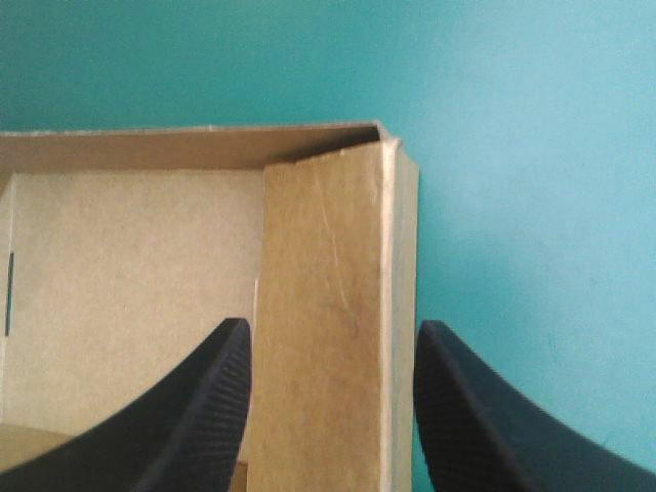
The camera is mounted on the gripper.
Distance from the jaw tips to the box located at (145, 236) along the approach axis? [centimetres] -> 19.4
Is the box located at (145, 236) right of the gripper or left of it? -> left
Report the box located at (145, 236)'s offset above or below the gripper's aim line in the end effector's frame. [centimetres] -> down: 4.8
